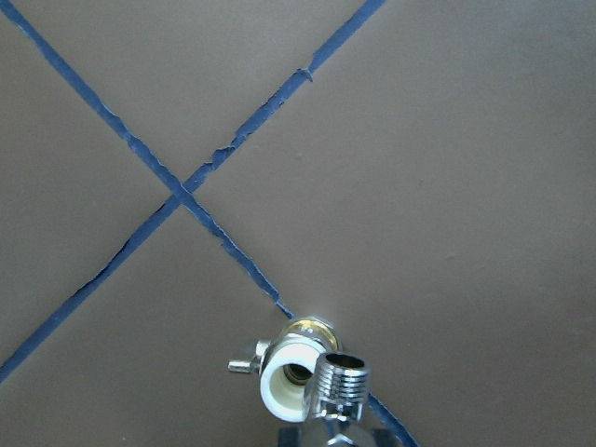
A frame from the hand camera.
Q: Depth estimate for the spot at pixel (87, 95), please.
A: Around 13 inches.
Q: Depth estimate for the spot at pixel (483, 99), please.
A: Around 12 inches.
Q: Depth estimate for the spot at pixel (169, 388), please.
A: Around 12 inches.
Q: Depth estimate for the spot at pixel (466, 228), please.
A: Around 12 inches.
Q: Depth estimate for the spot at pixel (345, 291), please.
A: Around 12 inches.
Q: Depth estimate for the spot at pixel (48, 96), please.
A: Around 13 inches.
